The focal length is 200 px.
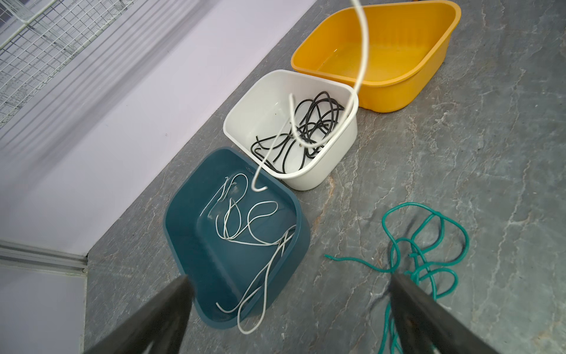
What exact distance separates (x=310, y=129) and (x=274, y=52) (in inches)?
14.08

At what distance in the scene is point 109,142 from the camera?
19.47 inches

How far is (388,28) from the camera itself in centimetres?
35.8

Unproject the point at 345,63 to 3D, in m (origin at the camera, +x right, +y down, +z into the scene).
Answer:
(0.121, -0.215, 0.414)

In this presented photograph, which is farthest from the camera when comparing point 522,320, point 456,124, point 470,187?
point 456,124

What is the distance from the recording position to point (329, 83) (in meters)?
0.307

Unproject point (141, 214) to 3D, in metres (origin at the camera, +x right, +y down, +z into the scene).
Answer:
(-0.367, 0.094, 0.500)

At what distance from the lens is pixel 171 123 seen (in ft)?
1.833

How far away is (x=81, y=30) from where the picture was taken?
1.285 ft

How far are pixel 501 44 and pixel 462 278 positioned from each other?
313mm

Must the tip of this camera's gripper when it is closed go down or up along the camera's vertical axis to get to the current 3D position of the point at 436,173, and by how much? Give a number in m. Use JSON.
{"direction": "up", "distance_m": 0.052}

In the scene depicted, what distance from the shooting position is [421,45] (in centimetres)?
33.4

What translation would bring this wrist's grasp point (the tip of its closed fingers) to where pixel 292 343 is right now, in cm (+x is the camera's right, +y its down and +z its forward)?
(0.7, 12.8, 13.1)

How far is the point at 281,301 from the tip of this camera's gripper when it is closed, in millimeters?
186

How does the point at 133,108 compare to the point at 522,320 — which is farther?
the point at 133,108

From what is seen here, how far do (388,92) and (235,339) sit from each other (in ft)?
1.196

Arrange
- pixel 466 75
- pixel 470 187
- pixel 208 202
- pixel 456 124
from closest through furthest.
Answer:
pixel 470 187 → pixel 456 124 → pixel 466 75 → pixel 208 202

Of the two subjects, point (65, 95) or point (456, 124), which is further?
point (65, 95)

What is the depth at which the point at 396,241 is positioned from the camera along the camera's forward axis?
0.220 m

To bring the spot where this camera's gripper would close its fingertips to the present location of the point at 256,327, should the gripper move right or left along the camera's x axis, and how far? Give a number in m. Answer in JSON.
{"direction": "left", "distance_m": 0.037}

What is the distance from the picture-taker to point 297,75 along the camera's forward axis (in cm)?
35.8

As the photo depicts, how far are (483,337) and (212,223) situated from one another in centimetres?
36.1

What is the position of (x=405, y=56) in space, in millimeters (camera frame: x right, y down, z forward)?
(207, -192, 348)

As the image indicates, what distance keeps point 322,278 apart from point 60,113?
61.2 centimetres

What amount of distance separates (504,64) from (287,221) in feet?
1.169

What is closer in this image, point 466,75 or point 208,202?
point 466,75

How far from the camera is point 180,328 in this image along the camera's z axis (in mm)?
86
